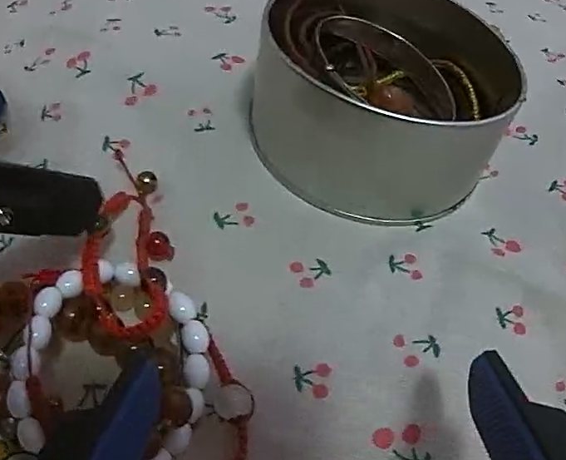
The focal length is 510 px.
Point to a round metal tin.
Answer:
(384, 109)

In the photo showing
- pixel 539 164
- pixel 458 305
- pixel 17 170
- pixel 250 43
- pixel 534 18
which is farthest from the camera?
pixel 534 18

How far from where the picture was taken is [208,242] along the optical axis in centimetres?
16.7

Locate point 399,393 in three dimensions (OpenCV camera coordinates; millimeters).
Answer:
(33, 47, 140)

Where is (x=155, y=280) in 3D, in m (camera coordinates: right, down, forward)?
(-0.038, 0.015, 0.149)

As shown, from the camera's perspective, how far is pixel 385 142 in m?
0.15

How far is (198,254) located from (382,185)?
0.210ft

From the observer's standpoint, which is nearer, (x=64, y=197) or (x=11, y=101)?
(x=64, y=197)

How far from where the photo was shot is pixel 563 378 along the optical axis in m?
0.14

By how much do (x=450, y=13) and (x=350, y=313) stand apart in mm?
135

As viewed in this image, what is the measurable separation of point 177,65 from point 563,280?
0.18 metres

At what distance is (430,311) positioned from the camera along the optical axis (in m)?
0.15

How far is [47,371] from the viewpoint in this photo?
0.14 meters

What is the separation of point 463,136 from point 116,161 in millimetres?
124

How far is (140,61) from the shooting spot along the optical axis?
0.22 metres

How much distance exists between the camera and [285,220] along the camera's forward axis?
0.17 m

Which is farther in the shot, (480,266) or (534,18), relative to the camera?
(534,18)

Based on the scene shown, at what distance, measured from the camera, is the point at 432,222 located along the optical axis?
17.7 centimetres
